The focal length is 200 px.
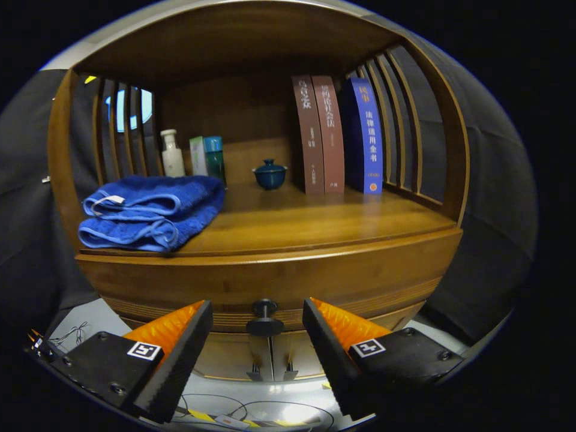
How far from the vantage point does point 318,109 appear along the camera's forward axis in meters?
0.295

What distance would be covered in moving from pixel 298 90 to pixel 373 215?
26.5 centimetres

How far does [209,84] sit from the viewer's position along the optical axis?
0.372 metres

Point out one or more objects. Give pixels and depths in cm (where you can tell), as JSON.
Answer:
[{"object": "small dark round knob", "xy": [264, 318]}, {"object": "small blue lidded cup", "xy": [270, 174], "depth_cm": 36.8}, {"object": "white bottle", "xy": [172, 154], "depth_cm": 33.6}, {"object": "folded blue towel", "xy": [150, 213], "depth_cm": 17.2}, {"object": "countertop", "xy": [312, 225], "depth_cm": 22.4}, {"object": "green box", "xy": [197, 157], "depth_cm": 36.0}]

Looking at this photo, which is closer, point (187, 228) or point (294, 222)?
point (187, 228)

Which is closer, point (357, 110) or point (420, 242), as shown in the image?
point (420, 242)

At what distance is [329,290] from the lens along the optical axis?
0.177m

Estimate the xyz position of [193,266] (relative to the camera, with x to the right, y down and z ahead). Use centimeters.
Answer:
(-8.2, 5.1, 15.3)

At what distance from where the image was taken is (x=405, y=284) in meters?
0.191

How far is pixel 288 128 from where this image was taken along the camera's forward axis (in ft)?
1.457

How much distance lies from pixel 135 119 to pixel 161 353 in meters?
0.496

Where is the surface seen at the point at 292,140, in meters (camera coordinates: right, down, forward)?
(0.017, -0.215, 0.456)

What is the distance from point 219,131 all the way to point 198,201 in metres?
0.310

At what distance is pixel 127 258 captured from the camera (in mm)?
153

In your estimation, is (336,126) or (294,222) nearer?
(294,222)

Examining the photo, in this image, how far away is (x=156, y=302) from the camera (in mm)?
165

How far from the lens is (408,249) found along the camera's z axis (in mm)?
174

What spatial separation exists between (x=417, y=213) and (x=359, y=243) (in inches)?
5.37
